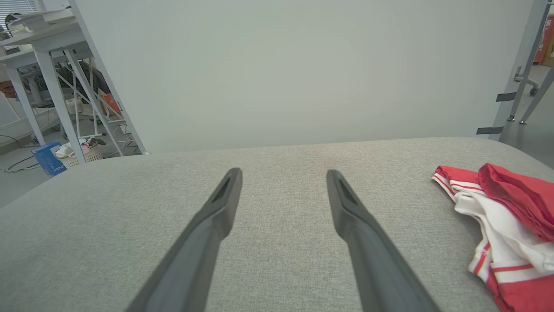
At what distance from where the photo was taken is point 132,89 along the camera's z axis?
734 mm

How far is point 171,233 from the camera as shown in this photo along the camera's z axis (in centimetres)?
28.1

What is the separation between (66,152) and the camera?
1.326 m

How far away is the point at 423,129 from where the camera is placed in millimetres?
592

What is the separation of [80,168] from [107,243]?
40.3 centimetres

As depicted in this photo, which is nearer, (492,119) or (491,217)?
(491,217)

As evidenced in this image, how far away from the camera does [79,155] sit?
3.752 ft

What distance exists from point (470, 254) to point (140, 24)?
0.869 meters

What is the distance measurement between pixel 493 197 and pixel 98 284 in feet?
1.519

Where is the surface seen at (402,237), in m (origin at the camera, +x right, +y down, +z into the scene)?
(0.138, 0.089, 0.229)

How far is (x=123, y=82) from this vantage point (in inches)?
28.79

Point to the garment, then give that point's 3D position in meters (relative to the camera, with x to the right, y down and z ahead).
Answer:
[502, 216], at (0.231, 0.062, 0.206)

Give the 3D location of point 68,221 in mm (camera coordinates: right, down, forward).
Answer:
(-341, 109, 338)

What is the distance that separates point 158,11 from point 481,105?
0.907 m

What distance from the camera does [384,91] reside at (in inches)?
22.17

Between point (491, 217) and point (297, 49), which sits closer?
point (491, 217)

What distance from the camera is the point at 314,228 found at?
0.843 ft
